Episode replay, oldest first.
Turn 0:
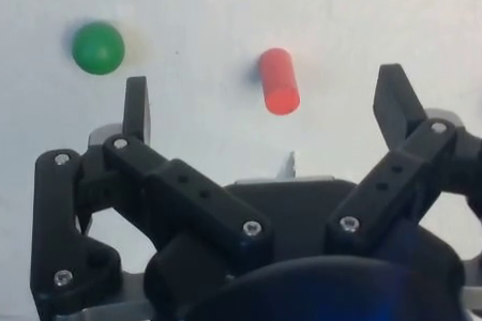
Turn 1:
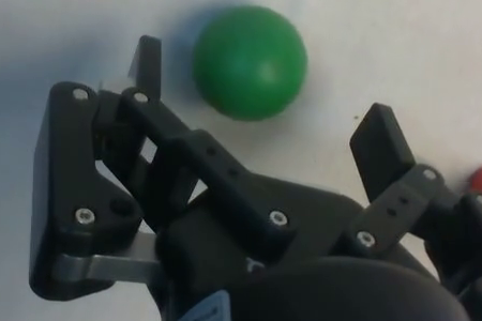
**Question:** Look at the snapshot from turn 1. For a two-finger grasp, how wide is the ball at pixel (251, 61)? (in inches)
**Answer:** 1.7

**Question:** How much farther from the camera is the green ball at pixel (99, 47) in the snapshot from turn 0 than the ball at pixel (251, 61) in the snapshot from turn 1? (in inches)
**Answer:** 11.6

